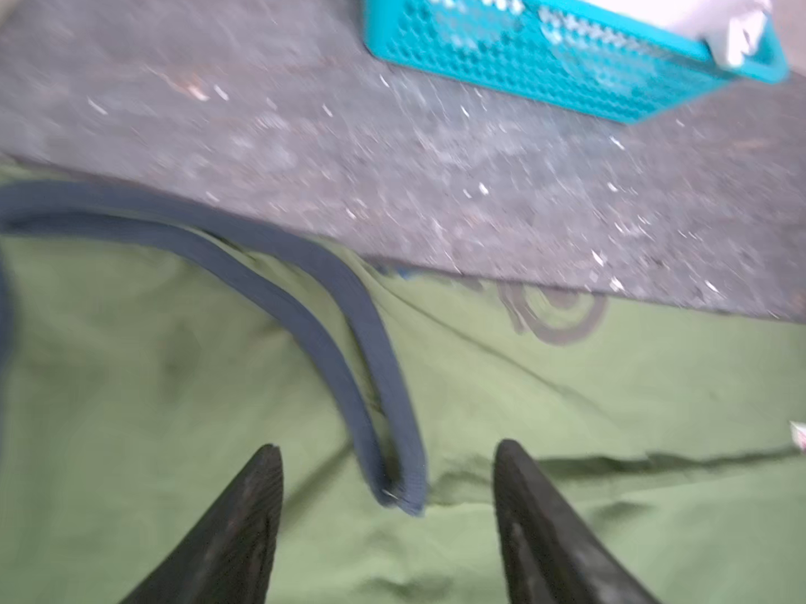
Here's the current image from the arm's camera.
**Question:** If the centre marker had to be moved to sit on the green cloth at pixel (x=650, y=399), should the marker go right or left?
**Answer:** right

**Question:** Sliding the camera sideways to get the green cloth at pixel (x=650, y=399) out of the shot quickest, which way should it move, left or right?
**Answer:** left

